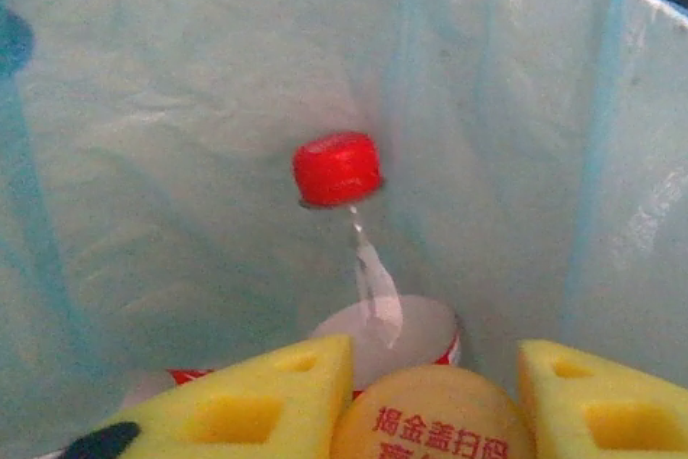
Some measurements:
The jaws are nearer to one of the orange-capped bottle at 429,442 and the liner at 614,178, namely the orange-capped bottle.
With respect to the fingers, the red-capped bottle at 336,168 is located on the left.
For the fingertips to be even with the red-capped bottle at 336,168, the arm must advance 10.8 cm.
